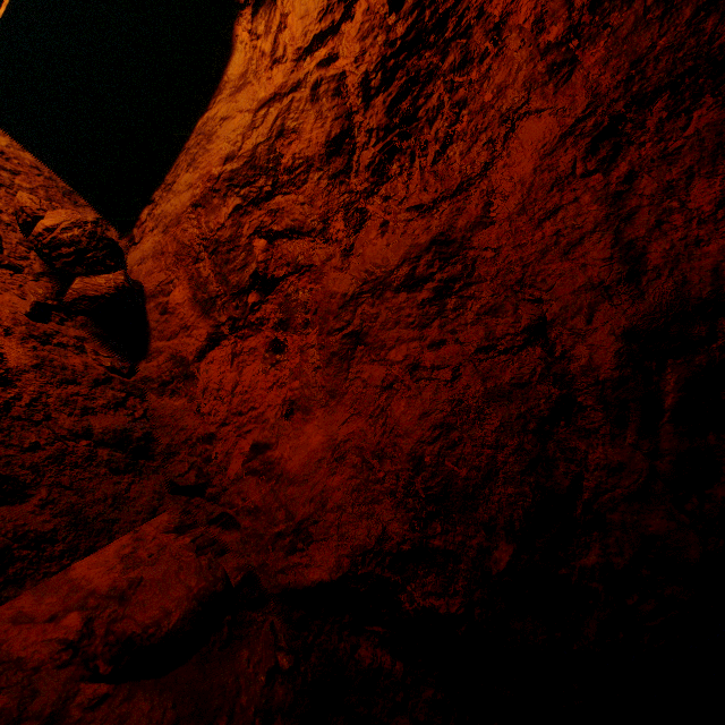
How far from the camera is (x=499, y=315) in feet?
3.54

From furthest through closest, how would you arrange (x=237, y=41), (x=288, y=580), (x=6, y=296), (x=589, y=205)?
(x=237, y=41) > (x=6, y=296) > (x=589, y=205) > (x=288, y=580)

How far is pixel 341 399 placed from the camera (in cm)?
117

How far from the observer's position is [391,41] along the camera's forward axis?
1349mm

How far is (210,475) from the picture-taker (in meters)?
1.22

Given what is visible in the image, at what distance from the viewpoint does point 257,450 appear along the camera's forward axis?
121cm

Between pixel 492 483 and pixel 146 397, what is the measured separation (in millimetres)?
1300

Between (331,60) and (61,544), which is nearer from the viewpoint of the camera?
(61,544)

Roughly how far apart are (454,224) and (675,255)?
1.98 ft

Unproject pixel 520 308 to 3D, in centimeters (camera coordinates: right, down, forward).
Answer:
(46, -16, 106)

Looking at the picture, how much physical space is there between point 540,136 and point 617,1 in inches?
14.9

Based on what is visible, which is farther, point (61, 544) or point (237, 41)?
point (237, 41)

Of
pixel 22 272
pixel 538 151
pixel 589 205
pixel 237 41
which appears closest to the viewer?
pixel 589 205

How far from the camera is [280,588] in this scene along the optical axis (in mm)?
907

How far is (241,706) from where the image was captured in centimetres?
69

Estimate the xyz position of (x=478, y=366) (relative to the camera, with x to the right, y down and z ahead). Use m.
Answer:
(0.34, 0.01, 1.05)

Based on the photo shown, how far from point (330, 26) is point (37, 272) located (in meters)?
1.50

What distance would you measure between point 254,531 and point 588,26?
5.81 ft

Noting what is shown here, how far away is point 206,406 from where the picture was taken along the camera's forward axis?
1.37 m

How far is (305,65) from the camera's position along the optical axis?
148cm

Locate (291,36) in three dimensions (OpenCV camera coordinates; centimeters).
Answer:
(-30, -137, 153)

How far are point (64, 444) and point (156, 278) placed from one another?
88 cm

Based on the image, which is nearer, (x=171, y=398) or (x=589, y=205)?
(x=589, y=205)
